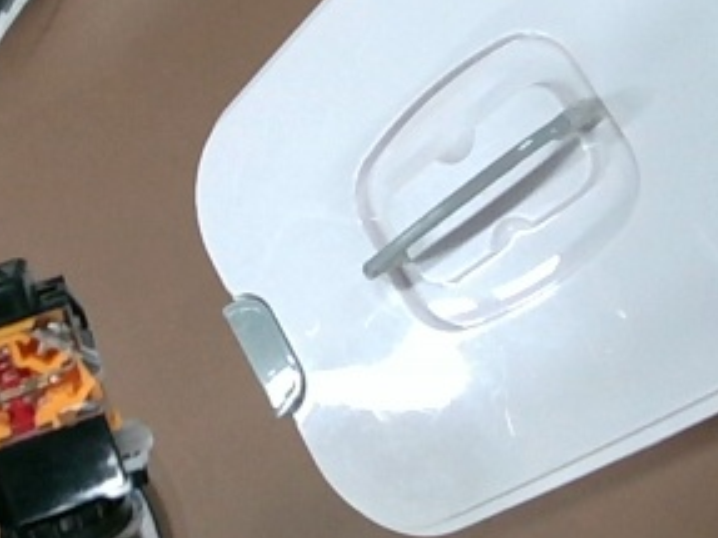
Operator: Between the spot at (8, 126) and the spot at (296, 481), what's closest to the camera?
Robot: the spot at (296, 481)
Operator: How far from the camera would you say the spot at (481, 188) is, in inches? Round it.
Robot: 15 inches
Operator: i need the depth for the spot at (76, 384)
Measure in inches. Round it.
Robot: 8 inches
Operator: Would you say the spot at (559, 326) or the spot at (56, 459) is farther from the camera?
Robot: the spot at (559, 326)
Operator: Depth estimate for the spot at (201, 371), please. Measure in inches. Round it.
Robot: 30 inches
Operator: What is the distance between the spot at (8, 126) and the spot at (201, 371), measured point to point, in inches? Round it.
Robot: 13 inches
